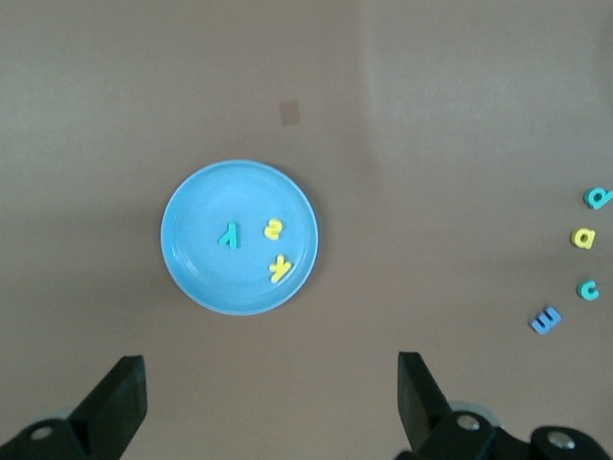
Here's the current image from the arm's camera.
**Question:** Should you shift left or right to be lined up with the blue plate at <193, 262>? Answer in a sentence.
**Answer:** To line up with the blue plate at <193, 262>, the gripper must shift left.

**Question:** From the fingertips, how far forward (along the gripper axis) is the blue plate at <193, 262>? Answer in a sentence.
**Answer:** Along the tool axis, the blue plate at <193, 262> sits beyond the tool tip by 38.9 cm.

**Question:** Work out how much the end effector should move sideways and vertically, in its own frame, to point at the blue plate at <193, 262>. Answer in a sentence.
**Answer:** The alignment correction needed for the blue plate at <193, 262> in gripper coordinates is 13.1 cm to the left and 5.2 cm down.

